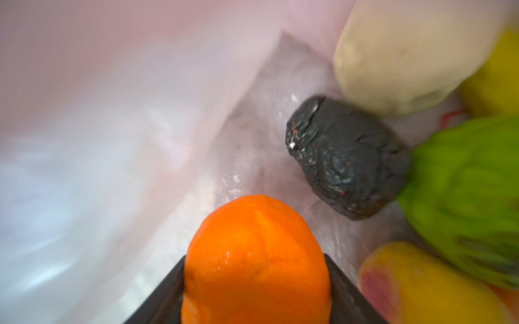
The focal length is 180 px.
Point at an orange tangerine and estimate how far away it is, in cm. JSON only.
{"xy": [253, 238], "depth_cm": 7.5}
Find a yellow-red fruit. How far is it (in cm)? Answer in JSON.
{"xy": [415, 280], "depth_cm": 9.3}
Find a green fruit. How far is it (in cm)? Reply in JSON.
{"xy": [463, 196], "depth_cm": 8.0}
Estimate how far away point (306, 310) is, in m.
0.069
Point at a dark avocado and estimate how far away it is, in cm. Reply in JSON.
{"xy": [345, 162], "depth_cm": 9.4}
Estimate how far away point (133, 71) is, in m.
0.178
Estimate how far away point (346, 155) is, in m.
0.094
